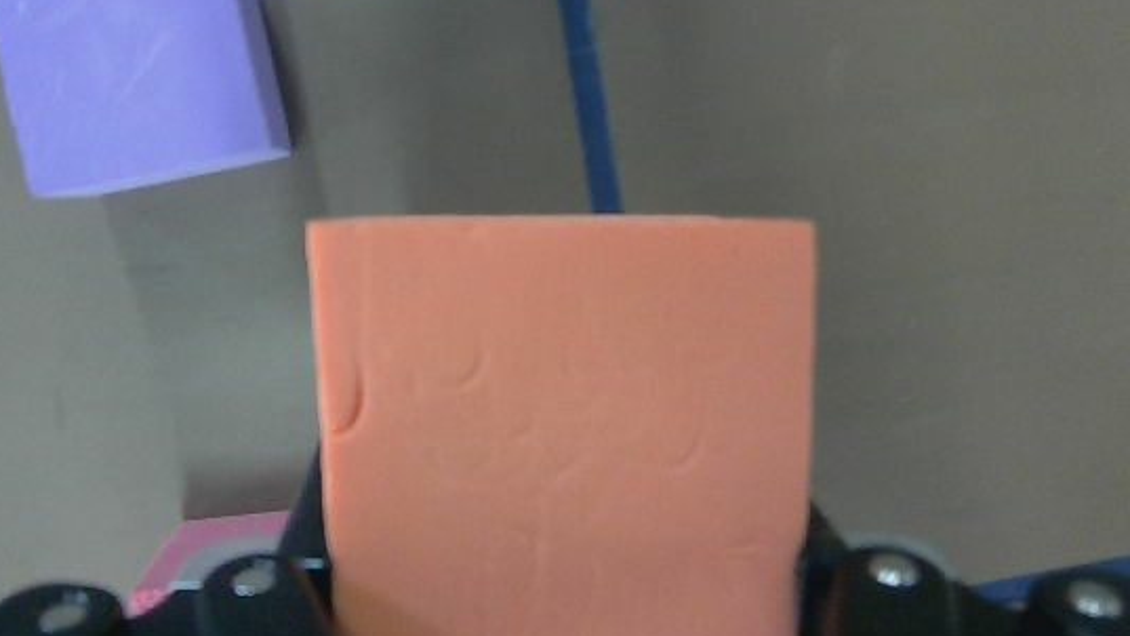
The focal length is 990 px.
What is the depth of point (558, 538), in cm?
11.3
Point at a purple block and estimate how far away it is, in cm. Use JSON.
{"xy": [131, 45], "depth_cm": 24.5}
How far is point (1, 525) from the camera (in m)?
0.308
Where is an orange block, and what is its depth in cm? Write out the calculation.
Position in the image: (567, 401)
Opposite edges: (325, 483), (806, 483)
Apparent size = 806 − 325 = 481 px
Actual size ≈ 5.6 cm
Distance from the camera = focal length × actual size ÷ apparent size = 990 × 5.6 ÷ 481 = 11.5 cm
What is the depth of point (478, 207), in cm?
31.5
